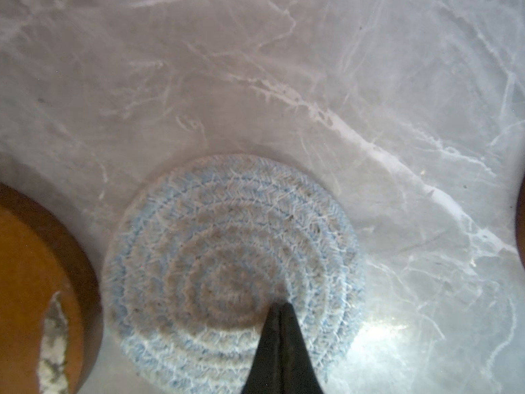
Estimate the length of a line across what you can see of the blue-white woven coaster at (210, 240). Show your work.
Actual size ≈ 10.6 cm
Edges: (107, 290), (361, 256)
Size in the image = √((361 − 107)² + (290 − 256)²) = 256 px
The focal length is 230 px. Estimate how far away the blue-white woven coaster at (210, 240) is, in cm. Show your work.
Distance = focal length × actual size ÷ size in the image = 230 × 10.6 ÷ 256 = 9.5 cm
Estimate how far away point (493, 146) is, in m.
0.102
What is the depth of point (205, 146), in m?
0.093
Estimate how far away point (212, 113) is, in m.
0.091
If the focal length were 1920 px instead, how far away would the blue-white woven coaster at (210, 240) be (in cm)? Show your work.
Distance = focal length × actual size ÷ size in the image = 1920 × 10.6 ÷ 256 = 79.5 cm
